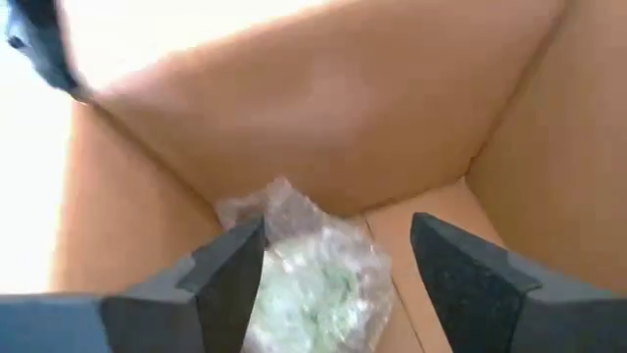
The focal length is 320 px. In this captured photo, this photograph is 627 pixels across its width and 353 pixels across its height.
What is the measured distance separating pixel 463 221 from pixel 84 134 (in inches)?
12.30

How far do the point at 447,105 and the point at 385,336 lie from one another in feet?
0.66

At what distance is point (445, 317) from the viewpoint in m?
0.09

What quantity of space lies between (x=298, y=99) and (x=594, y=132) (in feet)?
0.56

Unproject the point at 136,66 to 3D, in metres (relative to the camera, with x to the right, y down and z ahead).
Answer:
(-0.074, -0.047, 0.133)

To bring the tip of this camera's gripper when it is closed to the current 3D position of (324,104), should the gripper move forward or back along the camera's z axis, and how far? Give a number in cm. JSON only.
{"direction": "forward", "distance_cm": 6.8}

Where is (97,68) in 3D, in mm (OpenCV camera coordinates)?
(-93, -47, 136)

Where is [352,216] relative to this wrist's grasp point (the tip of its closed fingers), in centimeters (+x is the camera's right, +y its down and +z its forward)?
(3.0, 2.1, 21.8)

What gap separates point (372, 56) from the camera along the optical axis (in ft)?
0.52

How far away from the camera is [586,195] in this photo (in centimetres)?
19.7

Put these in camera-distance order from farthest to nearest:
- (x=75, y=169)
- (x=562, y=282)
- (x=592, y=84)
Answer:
(x=592, y=84), (x=75, y=169), (x=562, y=282)

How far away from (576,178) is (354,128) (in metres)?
0.14

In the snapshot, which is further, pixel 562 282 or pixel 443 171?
pixel 443 171

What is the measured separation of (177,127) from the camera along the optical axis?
160 millimetres

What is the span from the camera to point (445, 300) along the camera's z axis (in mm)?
85

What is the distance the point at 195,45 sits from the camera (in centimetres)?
13.2

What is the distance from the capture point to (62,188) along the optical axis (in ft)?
0.38

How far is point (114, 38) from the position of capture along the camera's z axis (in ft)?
0.47

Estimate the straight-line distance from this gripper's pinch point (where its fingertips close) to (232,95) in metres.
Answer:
0.09

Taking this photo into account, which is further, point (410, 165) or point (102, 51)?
point (410, 165)

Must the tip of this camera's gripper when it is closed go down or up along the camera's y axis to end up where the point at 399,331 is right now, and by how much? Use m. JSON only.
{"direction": "down", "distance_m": 0.117}

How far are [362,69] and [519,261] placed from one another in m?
0.12

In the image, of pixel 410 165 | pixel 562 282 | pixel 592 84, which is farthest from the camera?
pixel 410 165

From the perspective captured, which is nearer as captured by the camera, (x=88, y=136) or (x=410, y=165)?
(x=88, y=136)

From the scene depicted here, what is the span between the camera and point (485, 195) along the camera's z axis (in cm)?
30.4

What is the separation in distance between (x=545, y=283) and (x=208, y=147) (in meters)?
0.16

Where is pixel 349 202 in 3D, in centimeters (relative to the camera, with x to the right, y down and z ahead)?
(3.4, 2.3, 29.9)
